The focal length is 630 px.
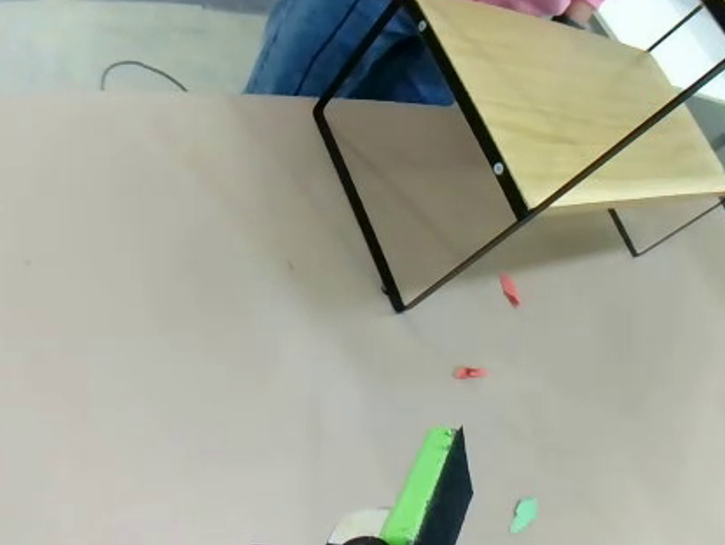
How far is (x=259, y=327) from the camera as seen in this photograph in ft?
1.536

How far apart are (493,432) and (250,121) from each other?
0.353 m

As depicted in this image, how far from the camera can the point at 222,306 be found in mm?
462

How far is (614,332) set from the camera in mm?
631

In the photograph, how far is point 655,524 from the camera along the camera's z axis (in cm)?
54.3

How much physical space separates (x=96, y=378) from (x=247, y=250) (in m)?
0.164

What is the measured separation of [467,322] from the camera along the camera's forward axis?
545 mm

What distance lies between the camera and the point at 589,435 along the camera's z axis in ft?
1.811

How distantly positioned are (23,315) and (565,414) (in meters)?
0.458

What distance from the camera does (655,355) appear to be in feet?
2.131

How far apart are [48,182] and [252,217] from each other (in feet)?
0.562

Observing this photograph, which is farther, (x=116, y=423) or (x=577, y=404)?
(x=577, y=404)

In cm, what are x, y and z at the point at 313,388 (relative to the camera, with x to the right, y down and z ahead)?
(-3.7, 8.7, 46.6)

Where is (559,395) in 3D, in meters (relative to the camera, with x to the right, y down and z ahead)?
(0.183, 0.114, 0.558)

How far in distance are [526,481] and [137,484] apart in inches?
12.26

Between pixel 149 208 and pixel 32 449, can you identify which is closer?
pixel 32 449

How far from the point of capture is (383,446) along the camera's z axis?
1.556 ft

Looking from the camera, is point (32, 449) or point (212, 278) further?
point (212, 278)

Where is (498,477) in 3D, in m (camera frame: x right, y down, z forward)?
(0.110, 0.167, 0.485)

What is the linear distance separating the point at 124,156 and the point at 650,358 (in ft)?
1.863

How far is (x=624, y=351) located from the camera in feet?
2.052
